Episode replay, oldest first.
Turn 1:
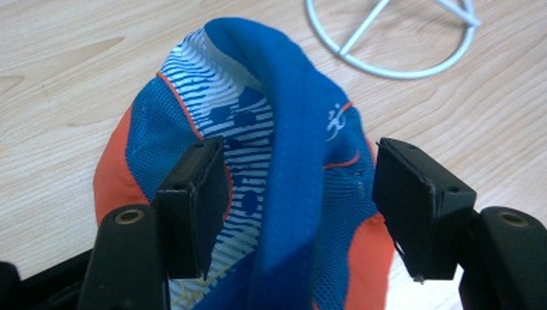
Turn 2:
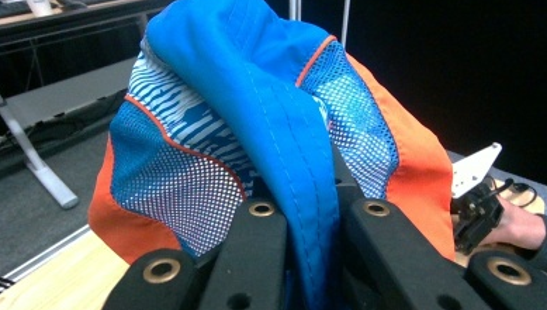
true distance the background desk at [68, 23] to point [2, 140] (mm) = 1178
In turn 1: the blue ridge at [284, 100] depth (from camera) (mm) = 93
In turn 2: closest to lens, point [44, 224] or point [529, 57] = point [529, 57]
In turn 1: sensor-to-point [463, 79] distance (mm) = 232
